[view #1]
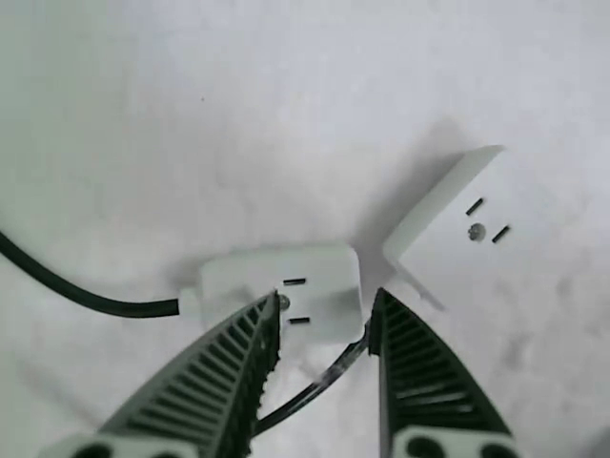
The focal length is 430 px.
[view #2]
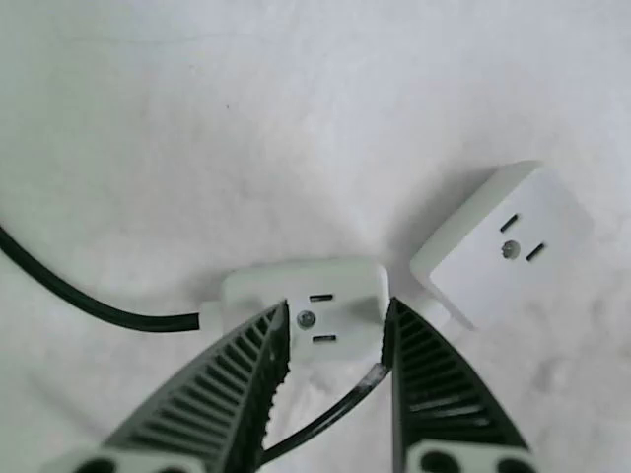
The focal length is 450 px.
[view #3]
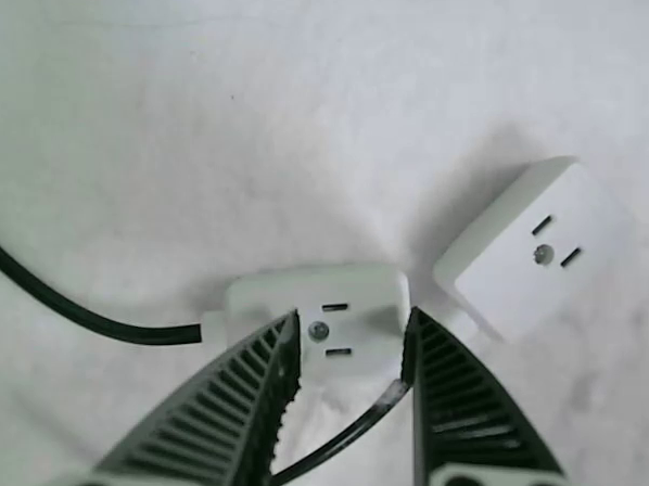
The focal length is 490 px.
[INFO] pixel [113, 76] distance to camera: 13.0 centimetres
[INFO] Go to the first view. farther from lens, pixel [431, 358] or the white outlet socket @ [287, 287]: the white outlet socket @ [287, 287]
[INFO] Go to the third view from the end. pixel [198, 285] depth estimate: 12.8 centimetres
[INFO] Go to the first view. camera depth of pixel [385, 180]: 14.1 centimetres
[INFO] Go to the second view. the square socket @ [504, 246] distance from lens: 12.7 centimetres
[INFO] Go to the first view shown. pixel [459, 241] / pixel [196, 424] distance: 8.6 centimetres
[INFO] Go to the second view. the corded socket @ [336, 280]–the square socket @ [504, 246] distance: 4.8 centimetres
